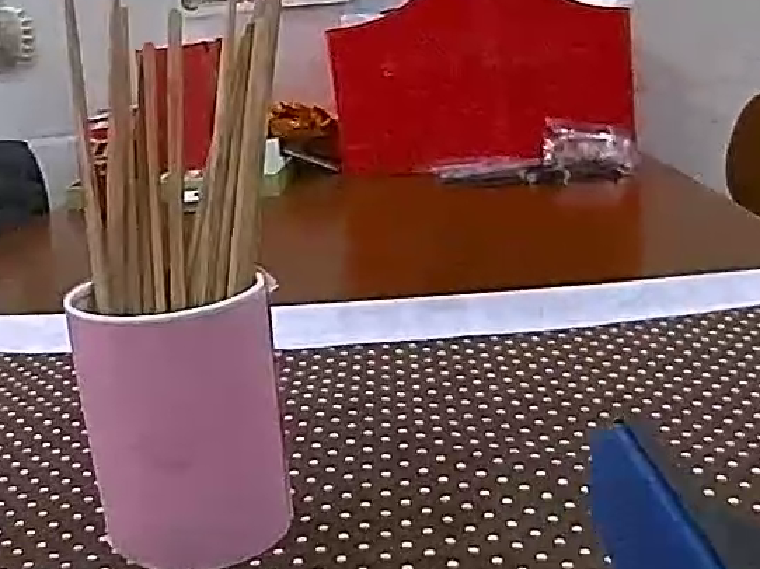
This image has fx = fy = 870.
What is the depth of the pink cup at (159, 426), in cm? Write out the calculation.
Real size ≈ 7.3 cm
Edge pixels: (89, 432), (280, 416)
Size in pixels = √((280 − 89)² + (432 − 416)²) = 192 px
Depth = focal length × real size / size in pixels = 870 × 7.3 / 192 = 33.1 cm
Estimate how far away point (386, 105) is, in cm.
114.1
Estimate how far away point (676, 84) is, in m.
1.249
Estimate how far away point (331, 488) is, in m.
0.369
